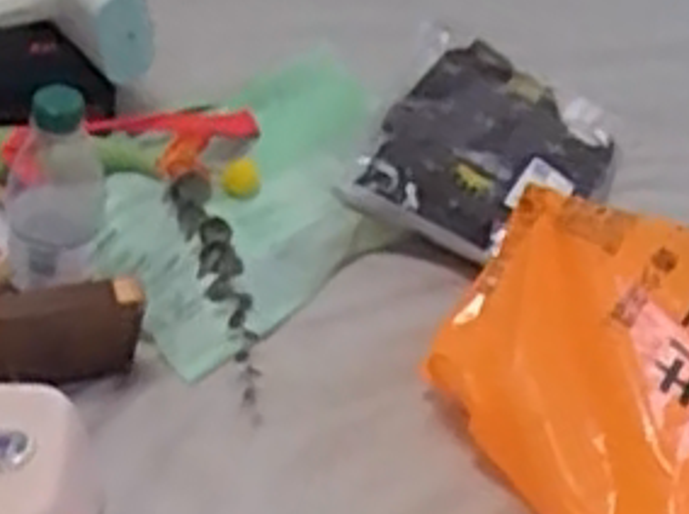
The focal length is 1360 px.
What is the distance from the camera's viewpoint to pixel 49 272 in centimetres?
91.8

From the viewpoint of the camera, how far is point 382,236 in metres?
1.017

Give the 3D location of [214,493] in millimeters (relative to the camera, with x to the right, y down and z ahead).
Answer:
(-81, 149, 878)

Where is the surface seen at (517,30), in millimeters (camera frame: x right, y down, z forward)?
(178, -234, 1386)

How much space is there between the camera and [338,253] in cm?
100.5

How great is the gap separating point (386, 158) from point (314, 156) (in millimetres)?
61

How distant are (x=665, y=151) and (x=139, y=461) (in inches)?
20.75

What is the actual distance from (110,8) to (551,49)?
1.642 ft

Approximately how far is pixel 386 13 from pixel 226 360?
16.97 inches

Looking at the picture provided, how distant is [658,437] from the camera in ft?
2.720

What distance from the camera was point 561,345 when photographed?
33.04 inches

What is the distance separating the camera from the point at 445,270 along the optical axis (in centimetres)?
101.5

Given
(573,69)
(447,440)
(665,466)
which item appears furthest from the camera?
(573,69)

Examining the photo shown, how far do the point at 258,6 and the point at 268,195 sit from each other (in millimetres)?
362

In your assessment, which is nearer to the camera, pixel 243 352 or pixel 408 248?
pixel 243 352

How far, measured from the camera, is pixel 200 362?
0.939m

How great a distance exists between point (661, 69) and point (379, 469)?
60.7 cm

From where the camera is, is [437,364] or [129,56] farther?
[129,56]

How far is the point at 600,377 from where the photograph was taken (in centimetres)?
83.3

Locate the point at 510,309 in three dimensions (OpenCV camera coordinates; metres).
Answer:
(0.105, 0.033, 0.860)

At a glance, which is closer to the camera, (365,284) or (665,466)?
(665,466)

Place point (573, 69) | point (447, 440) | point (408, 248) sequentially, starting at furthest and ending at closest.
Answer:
point (573, 69), point (408, 248), point (447, 440)

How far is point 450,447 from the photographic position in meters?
0.905
